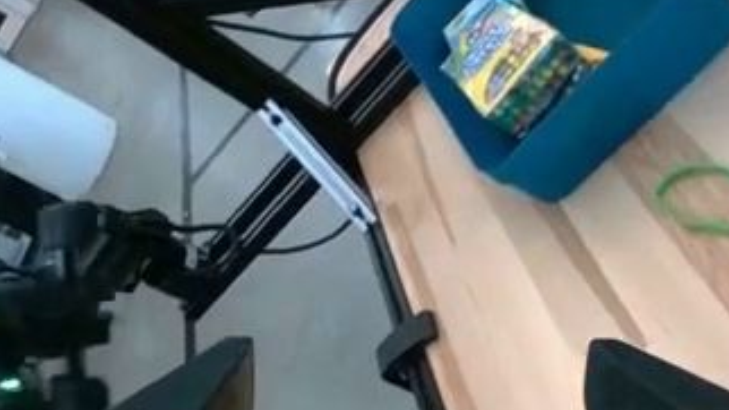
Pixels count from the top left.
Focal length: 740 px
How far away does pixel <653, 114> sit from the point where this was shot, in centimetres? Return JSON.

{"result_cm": 47.8}

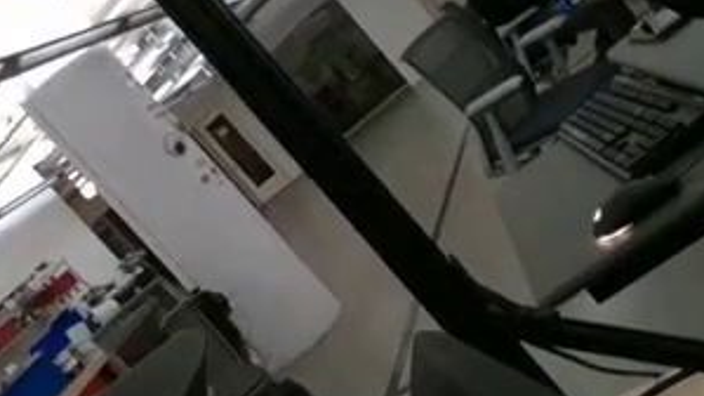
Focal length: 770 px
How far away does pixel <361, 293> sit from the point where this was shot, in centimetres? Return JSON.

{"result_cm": 505.7}

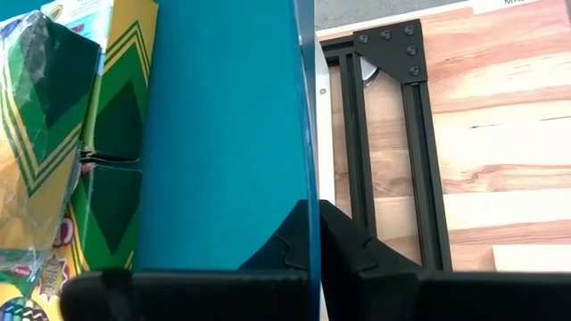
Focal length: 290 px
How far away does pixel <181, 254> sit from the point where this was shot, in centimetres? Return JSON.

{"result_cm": 13.2}

